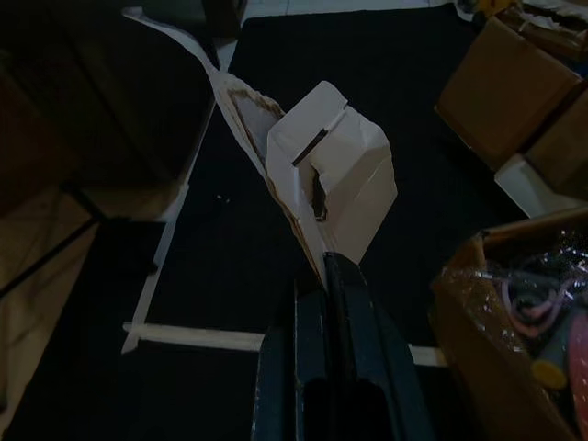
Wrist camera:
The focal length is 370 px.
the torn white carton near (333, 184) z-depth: 5.1 inches
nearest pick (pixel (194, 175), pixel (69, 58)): pixel (69, 58)
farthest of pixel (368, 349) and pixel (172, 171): pixel (172, 171)
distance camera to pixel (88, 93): 31.9 inches
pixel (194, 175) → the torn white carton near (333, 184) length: 39.2 inches
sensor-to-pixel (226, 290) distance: 33.9 inches
